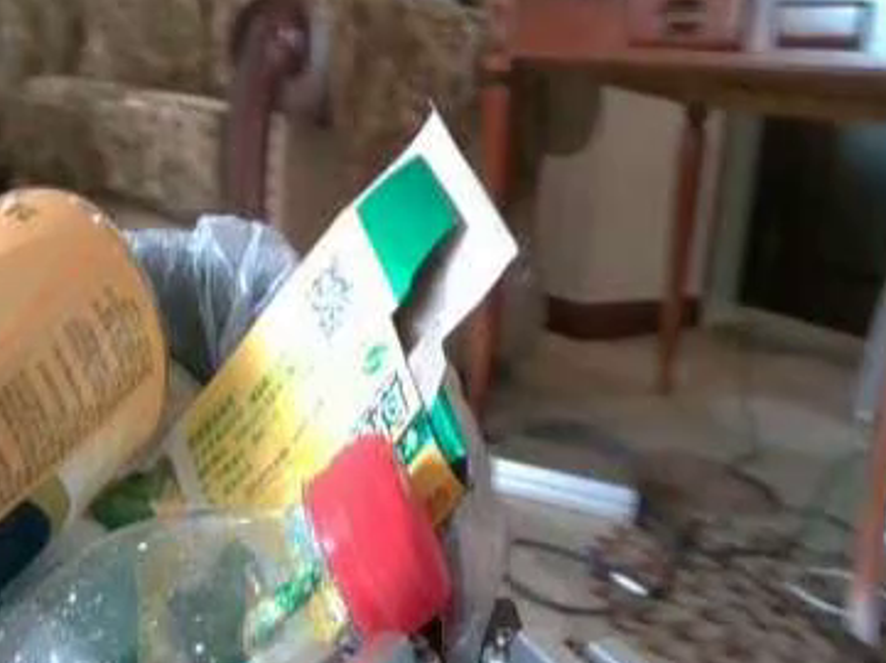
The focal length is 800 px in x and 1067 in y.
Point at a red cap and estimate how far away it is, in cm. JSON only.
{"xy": [379, 541], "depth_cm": 15.8}
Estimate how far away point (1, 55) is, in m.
2.418
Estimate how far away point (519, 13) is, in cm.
154.6
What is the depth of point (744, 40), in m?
1.224
